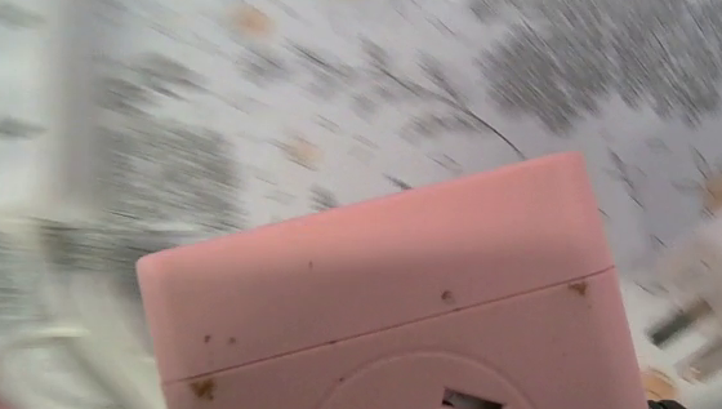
Input: Looking at this photo, what's the depth of the point at column 209, row 280? Reply in plain English.
Output: I'd estimate 7.2 centimeters.
Input: Check which of the point at column 313, row 16 and the point at column 154, row 290 is farther from the camera. Reply in plain English.
Output: The point at column 313, row 16 is further away.
Input: Can you tell if the point at column 89, row 208 is closer to the camera than the point at column 558, row 178? (Y/N)
Output: N
Input: What's the distance from my viewpoint to the point at column 218, row 345? Reply in plain English.
Output: It's about 7.1 centimeters away.
Input: What depth would a depth sensor at the camera report for the point at column 284, row 303? Reply in plain English.
Output: The point at column 284, row 303 sits about 7.1 centimeters away.
Input: Any idea how far the point at column 209, row 280 is from the point at column 313, row 16? Reply in plain English.
Output: They're about 19.9 centimeters apart.
